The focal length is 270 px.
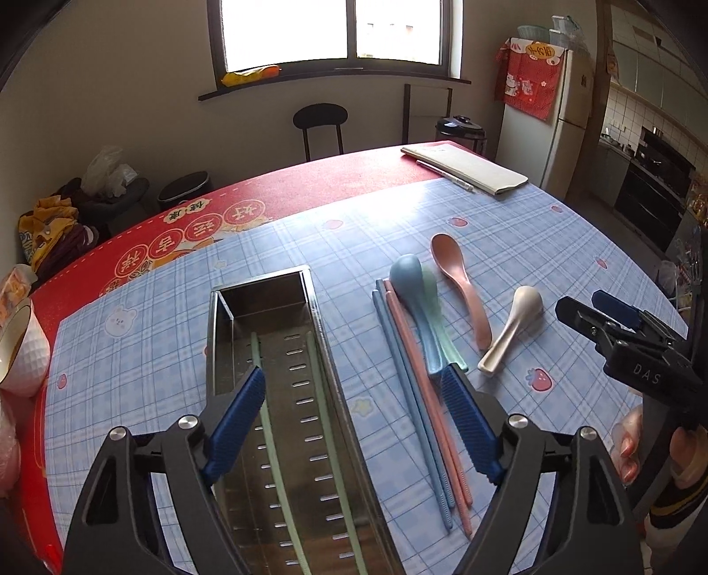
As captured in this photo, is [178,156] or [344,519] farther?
[178,156]

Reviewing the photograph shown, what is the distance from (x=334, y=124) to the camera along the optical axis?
41.85 inches

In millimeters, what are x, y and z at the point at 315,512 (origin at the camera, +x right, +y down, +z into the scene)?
(-25, 152, 143)

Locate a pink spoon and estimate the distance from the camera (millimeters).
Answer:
(460, 283), 262 millimeters

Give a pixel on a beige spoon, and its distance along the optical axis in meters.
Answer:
(513, 327), 0.232 meters

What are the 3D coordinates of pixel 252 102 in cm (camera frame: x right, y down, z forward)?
(-42.6, -82.2, 90.2)

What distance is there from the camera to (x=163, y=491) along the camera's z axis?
0.453 ft

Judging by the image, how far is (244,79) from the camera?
0.803 metres

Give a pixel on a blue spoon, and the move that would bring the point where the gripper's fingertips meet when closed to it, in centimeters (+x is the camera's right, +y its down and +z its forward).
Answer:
(412, 288), offset (5.8, -4.1, 12.8)

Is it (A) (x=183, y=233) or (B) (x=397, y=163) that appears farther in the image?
(B) (x=397, y=163)

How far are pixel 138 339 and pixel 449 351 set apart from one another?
1.085ft

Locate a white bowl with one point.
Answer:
(22, 350)

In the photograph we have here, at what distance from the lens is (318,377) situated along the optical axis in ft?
0.712

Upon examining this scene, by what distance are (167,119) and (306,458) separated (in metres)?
1.251

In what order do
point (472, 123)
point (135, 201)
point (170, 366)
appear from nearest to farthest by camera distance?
point (170, 366), point (135, 201), point (472, 123)

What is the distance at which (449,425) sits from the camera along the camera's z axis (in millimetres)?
185

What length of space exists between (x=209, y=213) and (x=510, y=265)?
1.569 ft

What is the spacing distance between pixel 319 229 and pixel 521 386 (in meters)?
0.304

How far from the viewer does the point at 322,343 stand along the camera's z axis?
0.193m

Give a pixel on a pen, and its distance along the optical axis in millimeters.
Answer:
(445, 175), 475 millimeters

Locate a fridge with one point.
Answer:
(558, 120)

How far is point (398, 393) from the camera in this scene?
0.207m

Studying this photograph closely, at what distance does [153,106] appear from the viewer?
67.7cm
